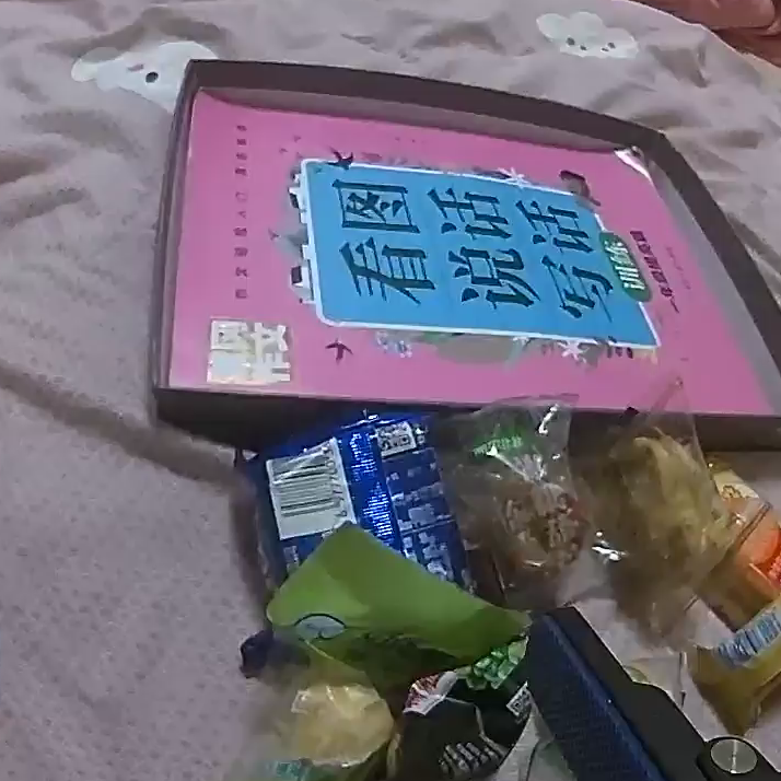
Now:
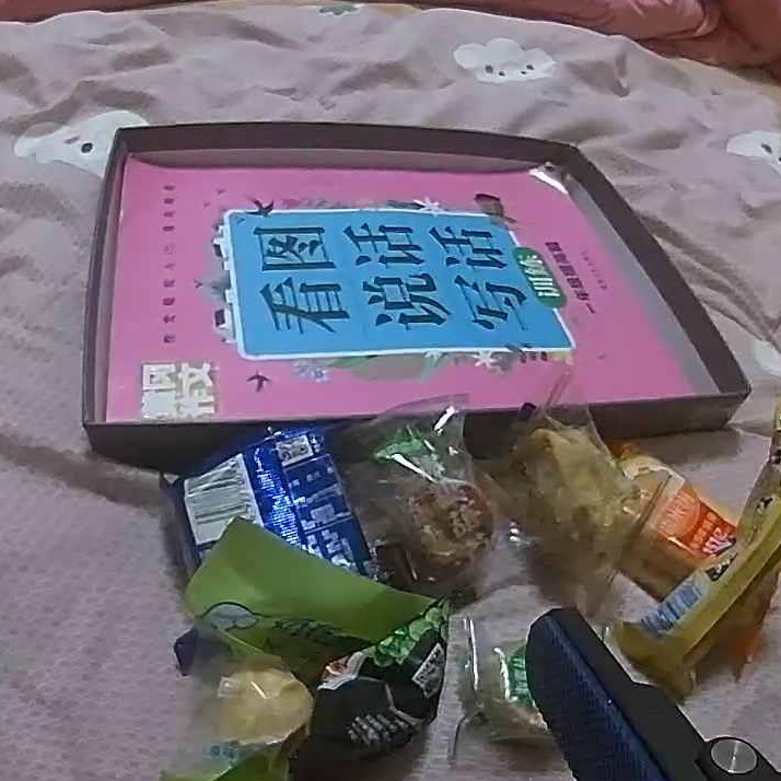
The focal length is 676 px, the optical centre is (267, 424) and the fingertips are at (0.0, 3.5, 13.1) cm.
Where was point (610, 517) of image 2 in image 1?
[706, 541]
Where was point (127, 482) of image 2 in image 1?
[193, 455]
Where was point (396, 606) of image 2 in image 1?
[493, 624]
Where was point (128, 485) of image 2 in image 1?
[194, 458]
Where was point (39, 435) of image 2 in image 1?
[95, 394]
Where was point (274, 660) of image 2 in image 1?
[358, 674]
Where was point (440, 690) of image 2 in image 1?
[528, 715]
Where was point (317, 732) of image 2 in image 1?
[404, 760]
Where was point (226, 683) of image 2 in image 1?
[303, 696]
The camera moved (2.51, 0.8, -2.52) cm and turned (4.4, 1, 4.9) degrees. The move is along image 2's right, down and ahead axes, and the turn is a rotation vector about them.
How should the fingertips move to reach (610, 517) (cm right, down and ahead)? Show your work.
Same point in image 1: (706, 541)
Lens distortion: too large to triangulate
Depth by eye: about 21.2 cm
Right of the camera: about 11.9 cm
Down from the camera: about 3.2 cm
Offset = (right, down, depth) - fingertips = (11.9, 3.2, 21.2) - (0.0, 3.5, 13.1) = (11.9, -0.3, 8.1) cm
Between the fingers? no
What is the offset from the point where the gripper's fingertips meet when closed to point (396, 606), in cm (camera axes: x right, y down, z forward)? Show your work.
Same point in image 1: (493, 624)
Lens distortion: too large to triangulate
Depth by eye: about 19.2 cm
Right of the camera: about 3.8 cm
Down from the camera: about 5.4 cm
Offset = (right, down, depth) - fingertips = (3.8, 5.4, 19.2) - (0.0, 3.5, 13.1) = (3.8, 1.9, 6.1) cm
Between the fingers? no
